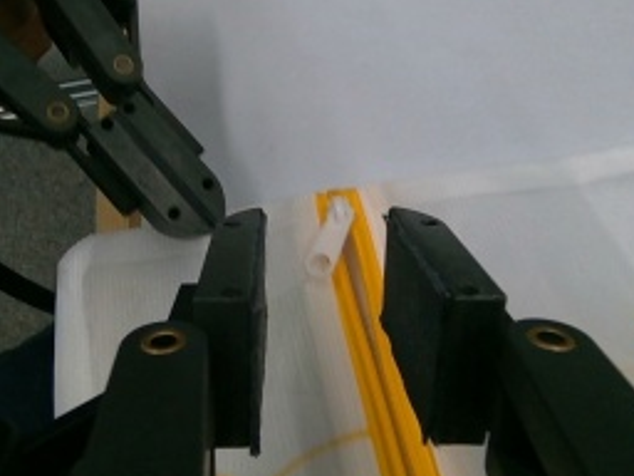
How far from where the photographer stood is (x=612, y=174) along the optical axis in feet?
0.56

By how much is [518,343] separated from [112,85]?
11.1 centimetres

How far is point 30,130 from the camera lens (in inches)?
4.96

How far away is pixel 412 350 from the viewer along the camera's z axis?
80 millimetres

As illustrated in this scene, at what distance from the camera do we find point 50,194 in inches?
39.00

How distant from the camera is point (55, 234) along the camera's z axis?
94.6 centimetres

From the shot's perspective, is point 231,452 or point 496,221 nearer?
point 231,452

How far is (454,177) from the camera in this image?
17.7cm

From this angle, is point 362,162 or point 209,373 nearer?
point 209,373

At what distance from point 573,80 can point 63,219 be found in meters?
0.95

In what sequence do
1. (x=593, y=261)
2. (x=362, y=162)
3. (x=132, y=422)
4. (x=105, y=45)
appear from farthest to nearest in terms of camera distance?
(x=362, y=162) > (x=593, y=261) > (x=105, y=45) > (x=132, y=422)

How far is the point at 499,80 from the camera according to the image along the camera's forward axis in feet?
0.66

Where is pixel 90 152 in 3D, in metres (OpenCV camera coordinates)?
(-0.057, -0.022, 0.131)

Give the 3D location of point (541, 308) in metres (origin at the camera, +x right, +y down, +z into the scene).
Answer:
(0.059, 0.019, 0.148)

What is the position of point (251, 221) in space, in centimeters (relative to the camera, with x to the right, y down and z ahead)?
(-1.1, -0.3, 9.3)

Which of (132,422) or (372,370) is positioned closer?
(132,422)

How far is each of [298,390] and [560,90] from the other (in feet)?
0.47

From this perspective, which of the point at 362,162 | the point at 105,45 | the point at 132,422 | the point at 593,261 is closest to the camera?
the point at 132,422

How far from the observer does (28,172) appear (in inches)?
40.13

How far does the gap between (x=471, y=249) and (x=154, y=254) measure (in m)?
0.09

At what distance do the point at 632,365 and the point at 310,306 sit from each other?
0.268ft

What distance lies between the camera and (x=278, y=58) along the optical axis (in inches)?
8.30

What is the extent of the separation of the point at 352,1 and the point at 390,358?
0.518ft
